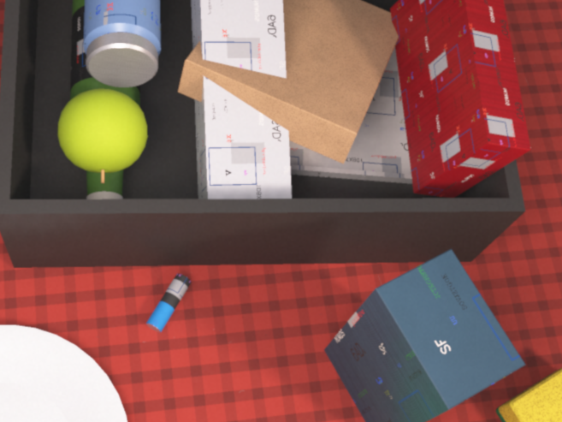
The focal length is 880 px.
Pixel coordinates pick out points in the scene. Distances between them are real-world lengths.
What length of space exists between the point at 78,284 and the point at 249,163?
18.0cm

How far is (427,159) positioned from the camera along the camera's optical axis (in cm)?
73.1

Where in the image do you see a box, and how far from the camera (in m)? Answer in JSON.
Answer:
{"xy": [458, 77], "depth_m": 0.704}

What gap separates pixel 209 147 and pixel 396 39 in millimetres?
211

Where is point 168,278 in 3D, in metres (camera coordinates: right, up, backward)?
(-0.096, -0.058, -0.751)

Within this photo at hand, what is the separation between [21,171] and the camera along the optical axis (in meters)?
0.700

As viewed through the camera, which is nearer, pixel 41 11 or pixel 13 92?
pixel 13 92

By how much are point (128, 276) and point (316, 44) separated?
0.253 metres

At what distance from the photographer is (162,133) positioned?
79.8cm

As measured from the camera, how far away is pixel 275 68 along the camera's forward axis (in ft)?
2.330

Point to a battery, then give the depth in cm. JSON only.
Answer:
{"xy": [168, 302], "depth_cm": 72.8}

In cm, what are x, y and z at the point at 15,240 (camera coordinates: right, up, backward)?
(-20.3, -2.2, -67.5)

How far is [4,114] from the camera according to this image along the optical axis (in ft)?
2.148

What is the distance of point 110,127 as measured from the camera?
667 mm

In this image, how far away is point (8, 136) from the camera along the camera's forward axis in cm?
64.8

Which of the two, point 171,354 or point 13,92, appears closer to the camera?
point 13,92

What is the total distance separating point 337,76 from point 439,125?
9.2 centimetres

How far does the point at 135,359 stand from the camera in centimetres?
72.0
